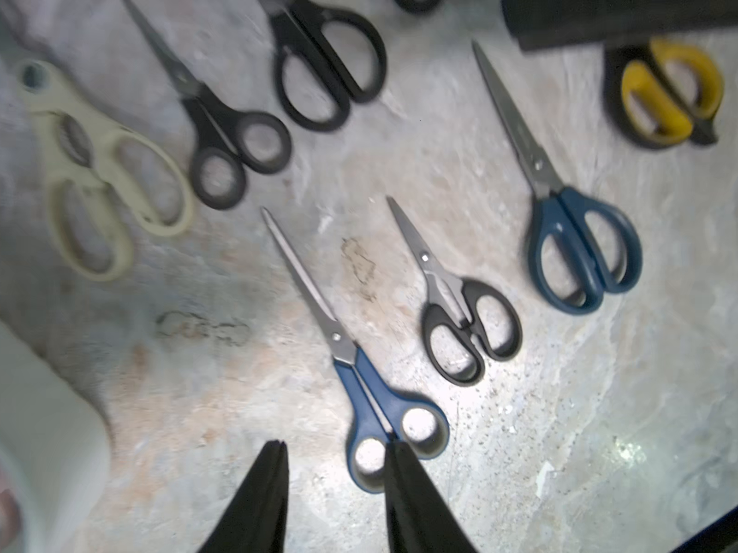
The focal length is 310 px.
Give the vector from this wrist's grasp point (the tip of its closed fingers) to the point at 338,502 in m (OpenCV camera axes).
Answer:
(-0.010, 0.085, 0.104)

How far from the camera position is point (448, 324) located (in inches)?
7.98

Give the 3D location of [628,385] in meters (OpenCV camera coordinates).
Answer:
(0.166, 0.066, 0.220)

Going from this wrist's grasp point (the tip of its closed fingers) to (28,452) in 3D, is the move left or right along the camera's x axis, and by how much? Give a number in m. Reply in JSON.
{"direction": "left", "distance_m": 0.133}

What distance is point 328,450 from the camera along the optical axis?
0.198m

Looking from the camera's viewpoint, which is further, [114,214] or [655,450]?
[655,450]

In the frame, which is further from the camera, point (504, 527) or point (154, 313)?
point (504, 527)

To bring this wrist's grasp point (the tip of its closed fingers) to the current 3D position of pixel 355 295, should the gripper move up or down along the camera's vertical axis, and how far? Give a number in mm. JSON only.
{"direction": "up", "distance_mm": 40}

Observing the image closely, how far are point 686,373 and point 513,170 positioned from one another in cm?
16.9

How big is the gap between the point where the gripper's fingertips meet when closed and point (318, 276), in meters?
0.119

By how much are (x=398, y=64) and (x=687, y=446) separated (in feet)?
0.979

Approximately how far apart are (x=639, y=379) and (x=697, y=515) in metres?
0.092

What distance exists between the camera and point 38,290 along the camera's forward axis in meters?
0.166

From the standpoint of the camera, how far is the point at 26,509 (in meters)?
0.107

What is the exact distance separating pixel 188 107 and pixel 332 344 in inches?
6.52

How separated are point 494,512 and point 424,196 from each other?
0.195 meters

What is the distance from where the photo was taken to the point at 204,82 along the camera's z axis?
0.185 meters

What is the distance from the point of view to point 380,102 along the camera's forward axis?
201 mm

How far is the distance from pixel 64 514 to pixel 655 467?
33.4cm

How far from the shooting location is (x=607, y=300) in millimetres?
219

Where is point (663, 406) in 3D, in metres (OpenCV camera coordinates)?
(0.190, 0.079, 0.223)

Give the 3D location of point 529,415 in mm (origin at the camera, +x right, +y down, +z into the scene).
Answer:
(101, 84, 210)

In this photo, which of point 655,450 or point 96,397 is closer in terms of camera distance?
point 96,397

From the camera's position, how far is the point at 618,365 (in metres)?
0.219

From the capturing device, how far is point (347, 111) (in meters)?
0.195
